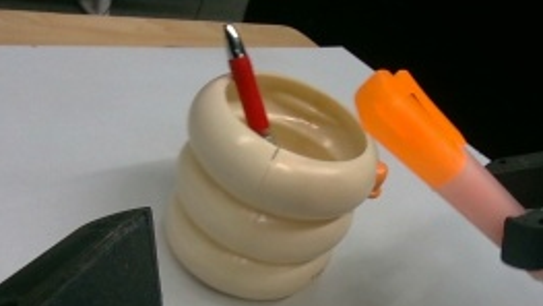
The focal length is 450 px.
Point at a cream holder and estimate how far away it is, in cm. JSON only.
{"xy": [265, 199], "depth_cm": 20.6}
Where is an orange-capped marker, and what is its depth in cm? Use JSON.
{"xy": [403, 118], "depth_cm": 13.4}
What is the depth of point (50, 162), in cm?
27.2
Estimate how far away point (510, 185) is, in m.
0.185
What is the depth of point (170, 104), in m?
0.368
